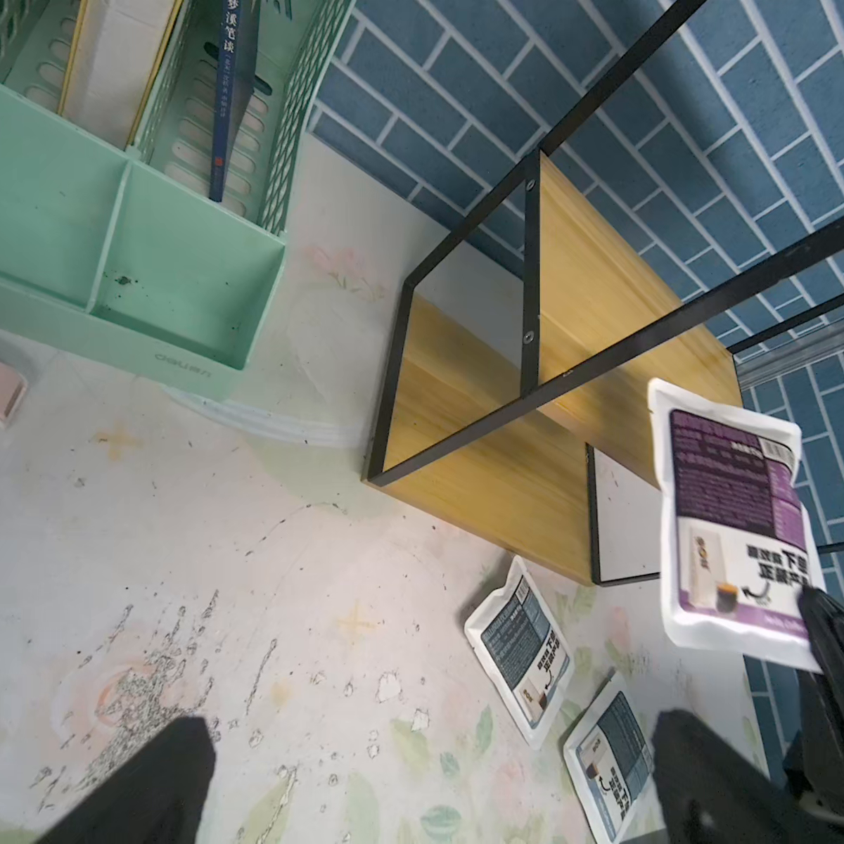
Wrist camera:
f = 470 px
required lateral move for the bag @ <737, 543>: right
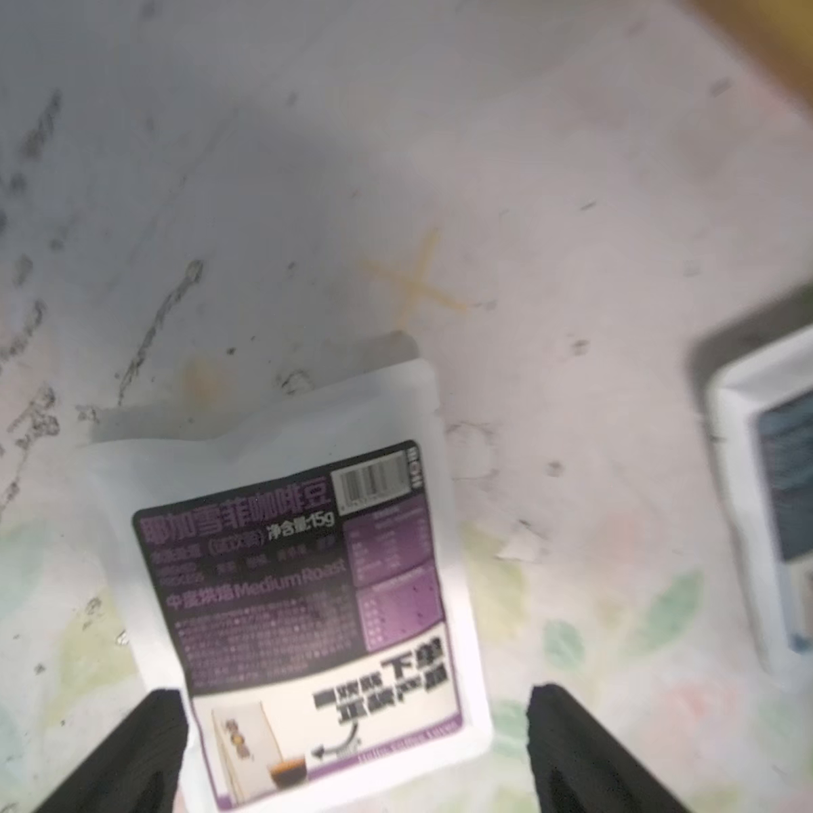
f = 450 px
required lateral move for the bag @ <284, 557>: left
